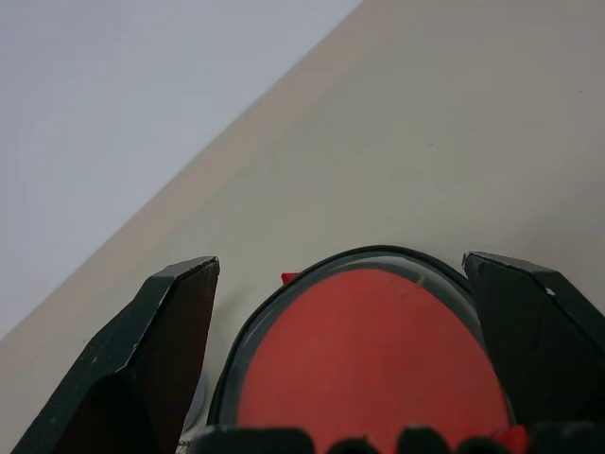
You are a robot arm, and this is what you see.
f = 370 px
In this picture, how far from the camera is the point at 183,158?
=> Close to 24.3 inches.
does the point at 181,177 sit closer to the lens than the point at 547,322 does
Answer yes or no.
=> No
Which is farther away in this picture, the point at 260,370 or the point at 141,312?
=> The point at 260,370 is the more distant one.
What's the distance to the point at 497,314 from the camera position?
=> It's about 3.4 inches away.
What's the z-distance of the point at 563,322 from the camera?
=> Maybe 2.6 inches.
